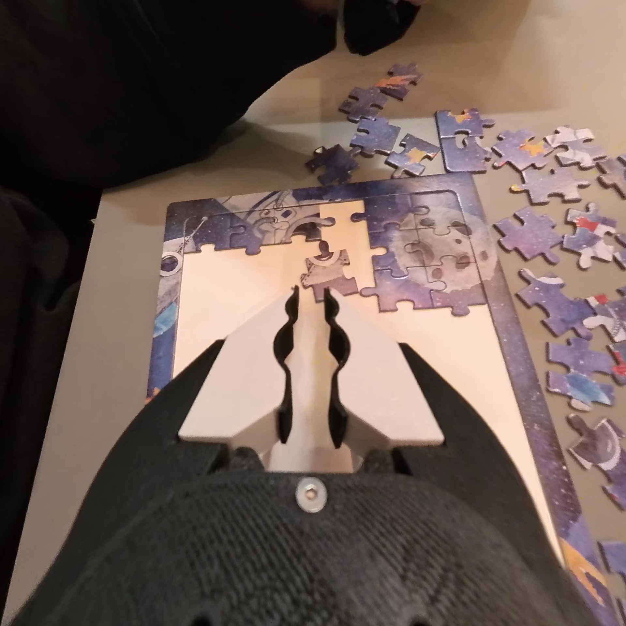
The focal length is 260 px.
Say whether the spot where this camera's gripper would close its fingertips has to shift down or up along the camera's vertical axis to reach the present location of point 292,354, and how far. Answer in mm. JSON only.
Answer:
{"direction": "down", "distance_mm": 38}

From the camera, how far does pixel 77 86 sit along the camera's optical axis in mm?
153

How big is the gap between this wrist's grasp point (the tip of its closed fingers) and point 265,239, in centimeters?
5.3

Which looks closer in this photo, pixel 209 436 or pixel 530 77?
pixel 209 436

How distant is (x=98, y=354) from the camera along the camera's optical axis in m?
0.16

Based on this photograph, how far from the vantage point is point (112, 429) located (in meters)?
0.14

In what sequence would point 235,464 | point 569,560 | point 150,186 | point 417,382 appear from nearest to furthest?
point 235,464 → point 417,382 → point 569,560 → point 150,186

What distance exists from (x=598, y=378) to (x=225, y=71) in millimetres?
266

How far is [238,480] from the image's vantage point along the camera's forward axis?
0.170 feet

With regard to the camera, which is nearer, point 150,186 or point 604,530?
point 604,530

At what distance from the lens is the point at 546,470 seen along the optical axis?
127 mm

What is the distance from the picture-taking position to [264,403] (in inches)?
2.83

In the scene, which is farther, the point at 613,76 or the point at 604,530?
the point at 613,76

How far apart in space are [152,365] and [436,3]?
1.264ft

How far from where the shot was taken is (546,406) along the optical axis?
135 millimetres

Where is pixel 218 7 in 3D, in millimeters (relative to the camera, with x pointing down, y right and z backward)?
(-146, -45, -126)

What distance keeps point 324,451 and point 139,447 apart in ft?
0.32

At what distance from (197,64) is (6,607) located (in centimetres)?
28.8

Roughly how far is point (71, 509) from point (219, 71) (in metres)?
0.25

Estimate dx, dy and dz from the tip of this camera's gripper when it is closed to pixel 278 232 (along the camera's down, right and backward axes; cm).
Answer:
(-4.0, -2.3, -2.5)

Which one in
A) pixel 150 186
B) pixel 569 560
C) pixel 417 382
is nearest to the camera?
pixel 417 382

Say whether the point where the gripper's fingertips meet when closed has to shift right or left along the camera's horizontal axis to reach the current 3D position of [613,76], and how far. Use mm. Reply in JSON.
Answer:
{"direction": "right", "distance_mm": 230}

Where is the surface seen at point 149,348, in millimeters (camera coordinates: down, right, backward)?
(22, -98, -158)

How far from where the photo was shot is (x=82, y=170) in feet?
0.60

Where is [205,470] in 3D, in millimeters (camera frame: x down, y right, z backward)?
(34, -23, -57)

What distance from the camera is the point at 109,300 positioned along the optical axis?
169 mm

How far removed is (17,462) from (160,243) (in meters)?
0.14
